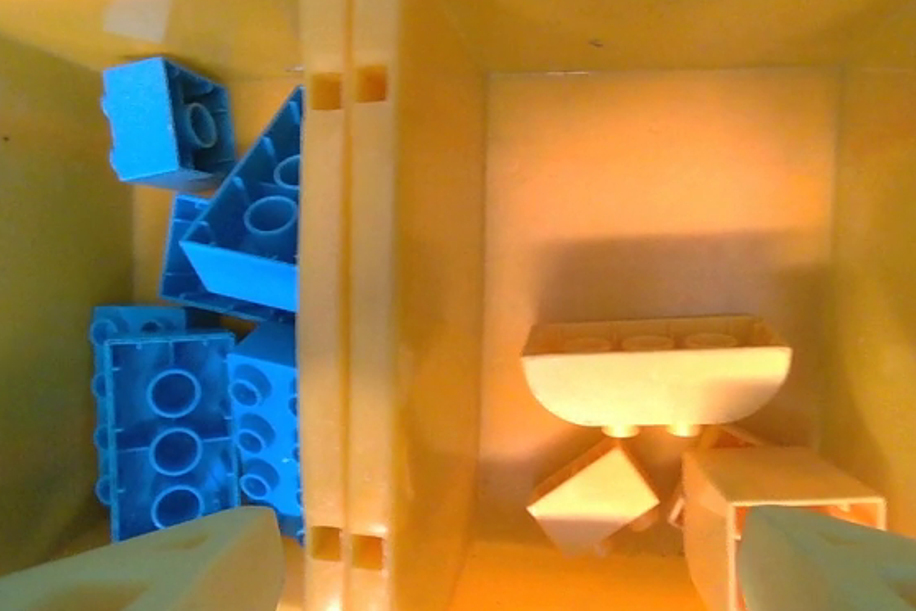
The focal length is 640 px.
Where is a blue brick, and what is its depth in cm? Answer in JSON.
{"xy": [166, 112], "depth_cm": 17.5}
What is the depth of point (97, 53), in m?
0.17
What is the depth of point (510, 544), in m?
0.19
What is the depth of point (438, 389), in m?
0.15
